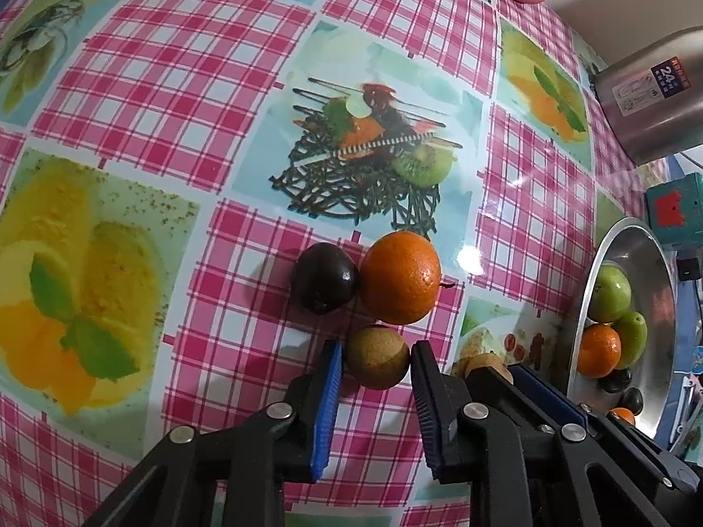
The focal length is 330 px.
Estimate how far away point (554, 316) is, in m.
0.186
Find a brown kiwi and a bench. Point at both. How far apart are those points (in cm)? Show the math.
Brown kiwi: pixel (377, 357), depth ≈ 11.6 cm
Bench: pixel (166, 65), depth ≈ 11.4 cm
Offset in the image plane ≈ 16.7 cm
Depth offset = 11.6 - 11.4 = 0.2 cm
Total distance = sqrt(offset in the image plane^2 + depth offset^2) = sqrt(16.7^2 + 0.2^2) = 16.7 cm
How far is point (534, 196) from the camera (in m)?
0.190
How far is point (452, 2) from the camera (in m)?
0.188
